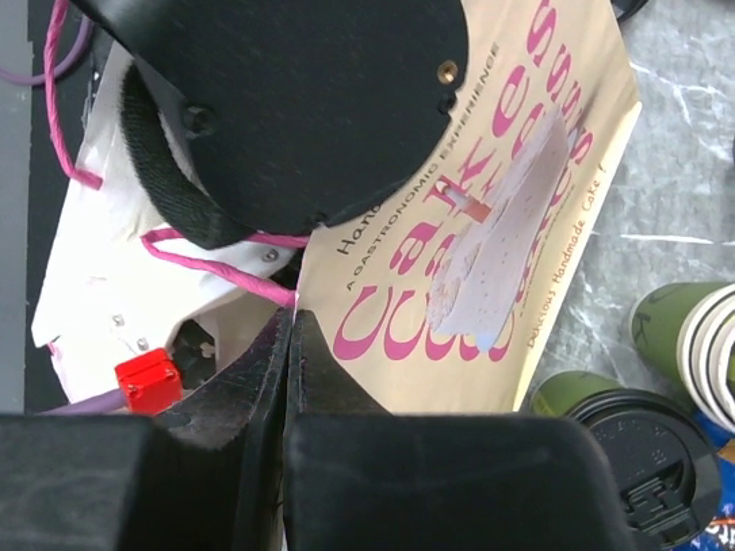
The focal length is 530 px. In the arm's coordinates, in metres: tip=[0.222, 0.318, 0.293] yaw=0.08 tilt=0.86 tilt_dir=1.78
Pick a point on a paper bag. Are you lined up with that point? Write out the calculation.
Paper bag: at (435, 293)
Spot straight below the gripper: (361, 271)
Error right in the image ≈ 0.042 m
Error up in the image ≈ 0.004 m
Image right, in the arm's axes = (cos(yaw), sin(yaw)) = (cos(0.08), sin(0.08)) = (0.997, 0.080)
Image up, in the arm's axes = (-sin(yaw), cos(yaw)) = (-0.080, 0.997)
Move = error right * image right + error up * image up = 0.042 * (0.997, 0.080) + 0.004 * (-0.080, 0.997) = (0.042, 0.007) m
Target = tip + move = (0.222, 0.318) + (0.042, 0.007) = (0.264, 0.325) m
Length of the move = sqrt(0.042^2 + 0.007^2) = 0.043 m
Lined up (within 0.02 m)? 0.043 >= 0.02, so no
